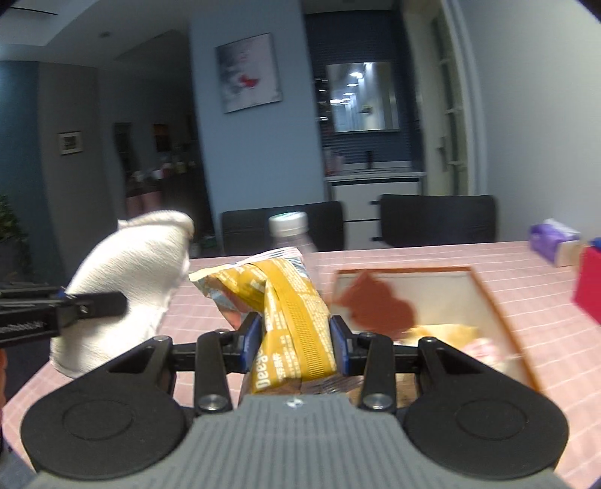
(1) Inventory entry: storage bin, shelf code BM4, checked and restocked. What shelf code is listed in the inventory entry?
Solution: The shelf code listed is BM4.
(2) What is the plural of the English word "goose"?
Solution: The plural of "goose" is "geese".
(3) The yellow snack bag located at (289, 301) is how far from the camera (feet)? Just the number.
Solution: 0.5
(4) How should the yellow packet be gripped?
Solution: Gently, so it doesn't crush or tear.
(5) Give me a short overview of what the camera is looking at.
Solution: A black two-fingered gripper is at a table with a pink tiled pattern, with a yellow packet between its fingers and a box of assorted items beside it. Another dark gripper on the left has a white cloth-like item. Behind the table are dark chairs, a blue-grey wall with a picture and a counter with a mirror above it.
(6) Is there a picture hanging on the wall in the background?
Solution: Yes, there is.
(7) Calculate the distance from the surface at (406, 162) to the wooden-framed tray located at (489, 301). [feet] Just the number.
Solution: 8.1
